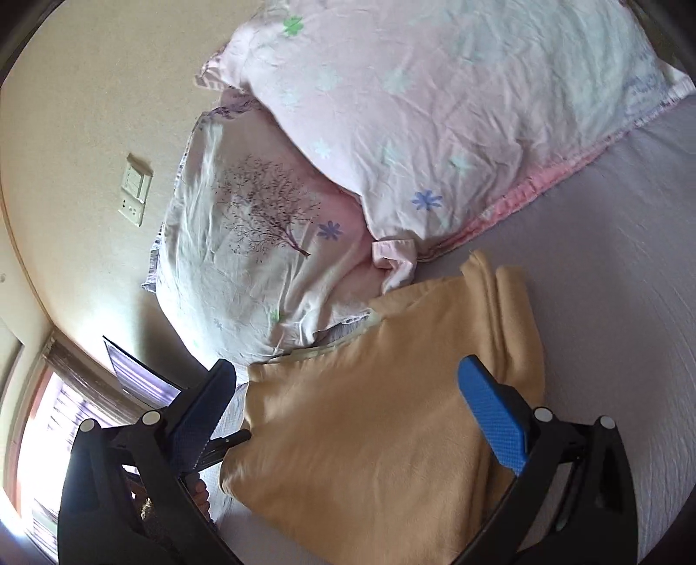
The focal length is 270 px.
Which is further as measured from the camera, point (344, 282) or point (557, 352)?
point (344, 282)

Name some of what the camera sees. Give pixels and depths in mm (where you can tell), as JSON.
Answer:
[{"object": "light switch", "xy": [134, 186], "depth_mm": 427}, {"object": "window", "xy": [52, 426]}]

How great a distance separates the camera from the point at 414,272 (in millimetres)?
296

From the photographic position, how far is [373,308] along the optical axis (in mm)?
295

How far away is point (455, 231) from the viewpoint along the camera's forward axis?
0.254 meters

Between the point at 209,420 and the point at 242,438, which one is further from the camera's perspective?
the point at 242,438

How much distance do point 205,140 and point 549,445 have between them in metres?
0.385

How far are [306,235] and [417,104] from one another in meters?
0.187

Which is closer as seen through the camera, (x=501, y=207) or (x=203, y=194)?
(x=501, y=207)

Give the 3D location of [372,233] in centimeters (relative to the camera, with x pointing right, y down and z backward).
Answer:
(2.5, -5.7, -29.0)

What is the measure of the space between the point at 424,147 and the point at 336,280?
7.24 inches

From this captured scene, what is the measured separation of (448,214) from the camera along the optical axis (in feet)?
0.798

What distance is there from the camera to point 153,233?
0.520m

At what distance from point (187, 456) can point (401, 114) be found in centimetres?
23.1

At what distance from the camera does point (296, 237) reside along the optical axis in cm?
30.1

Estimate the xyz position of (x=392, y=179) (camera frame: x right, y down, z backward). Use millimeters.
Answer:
(39, -97, -230)

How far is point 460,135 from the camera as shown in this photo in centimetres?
17.6

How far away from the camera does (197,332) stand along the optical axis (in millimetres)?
443
